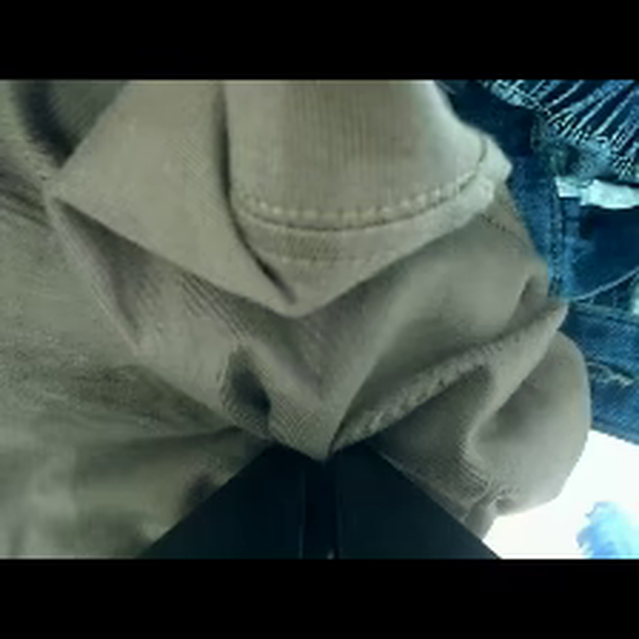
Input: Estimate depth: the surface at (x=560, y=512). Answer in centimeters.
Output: 28.1 cm
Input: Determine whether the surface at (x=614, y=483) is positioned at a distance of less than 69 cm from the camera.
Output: Yes
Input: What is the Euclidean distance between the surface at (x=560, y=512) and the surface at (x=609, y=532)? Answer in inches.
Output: 1.0 in
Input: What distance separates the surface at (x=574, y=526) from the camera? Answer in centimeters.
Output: 28.3 cm
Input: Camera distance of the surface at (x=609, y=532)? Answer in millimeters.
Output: 287 mm
